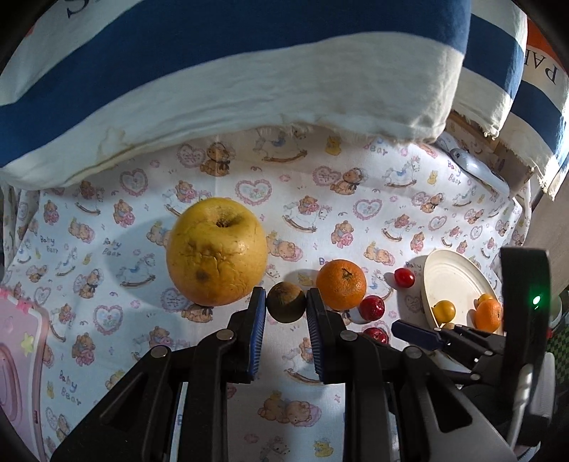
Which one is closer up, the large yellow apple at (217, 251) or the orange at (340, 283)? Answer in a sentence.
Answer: Pretty sure it's the large yellow apple.
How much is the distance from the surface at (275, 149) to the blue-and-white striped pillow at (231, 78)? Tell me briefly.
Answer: Looks like 9.2 centimeters.
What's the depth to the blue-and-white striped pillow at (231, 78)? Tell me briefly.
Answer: Around 9.1 centimeters.
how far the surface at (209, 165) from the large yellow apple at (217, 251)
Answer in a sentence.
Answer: It comes to 9.4 centimeters.
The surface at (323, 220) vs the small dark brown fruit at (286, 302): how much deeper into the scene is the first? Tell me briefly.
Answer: 13.6 centimeters behind.
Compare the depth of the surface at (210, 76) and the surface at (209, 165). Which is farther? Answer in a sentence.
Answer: The surface at (209, 165) is deeper.
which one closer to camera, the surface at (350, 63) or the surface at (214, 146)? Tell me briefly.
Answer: The surface at (350, 63), it seems.
